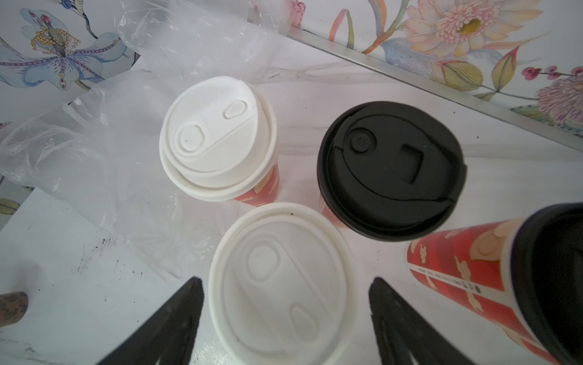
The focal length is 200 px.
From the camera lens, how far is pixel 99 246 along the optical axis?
0.307 m

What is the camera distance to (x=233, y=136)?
135mm

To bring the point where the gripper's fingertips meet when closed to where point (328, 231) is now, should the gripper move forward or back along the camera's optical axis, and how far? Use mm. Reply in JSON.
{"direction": "forward", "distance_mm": 22}

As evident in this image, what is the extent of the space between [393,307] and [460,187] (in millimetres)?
81

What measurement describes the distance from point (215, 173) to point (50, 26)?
0.454 m

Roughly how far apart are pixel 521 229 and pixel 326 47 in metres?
0.373

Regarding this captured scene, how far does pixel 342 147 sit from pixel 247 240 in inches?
3.02

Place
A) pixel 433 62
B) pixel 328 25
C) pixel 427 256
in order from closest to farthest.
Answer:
pixel 427 256
pixel 433 62
pixel 328 25

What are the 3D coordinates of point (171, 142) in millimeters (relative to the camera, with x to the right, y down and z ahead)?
(-78, -21, 140)

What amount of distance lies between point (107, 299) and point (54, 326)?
79 mm

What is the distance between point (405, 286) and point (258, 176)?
0.812 ft

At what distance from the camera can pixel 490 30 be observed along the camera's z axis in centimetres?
27.1

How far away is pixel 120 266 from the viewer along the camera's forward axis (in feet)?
0.974

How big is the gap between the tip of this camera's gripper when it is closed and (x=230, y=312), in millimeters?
36

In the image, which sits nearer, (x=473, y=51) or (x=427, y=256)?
(x=427, y=256)

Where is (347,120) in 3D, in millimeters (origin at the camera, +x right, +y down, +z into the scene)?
(40, -32, 130)

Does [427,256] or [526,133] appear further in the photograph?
[526,133]

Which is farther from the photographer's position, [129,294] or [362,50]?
[362,50]

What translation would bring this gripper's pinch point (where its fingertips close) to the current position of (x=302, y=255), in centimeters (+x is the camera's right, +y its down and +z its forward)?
(0.9, -1.0, 1.5)

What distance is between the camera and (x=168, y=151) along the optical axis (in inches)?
5.46

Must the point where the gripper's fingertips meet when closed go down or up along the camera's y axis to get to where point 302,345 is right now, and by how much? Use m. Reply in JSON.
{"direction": "down", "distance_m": 0.027}

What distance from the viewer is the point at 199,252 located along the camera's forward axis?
29.2 cm

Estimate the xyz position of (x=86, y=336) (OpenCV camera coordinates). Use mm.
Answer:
(-268, 204, 276)

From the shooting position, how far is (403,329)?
0.232ft

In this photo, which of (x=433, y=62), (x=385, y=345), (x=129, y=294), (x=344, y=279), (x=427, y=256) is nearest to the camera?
(x=385, y=345)

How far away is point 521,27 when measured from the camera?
0.256 metres

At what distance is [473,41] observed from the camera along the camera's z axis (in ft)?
0.949
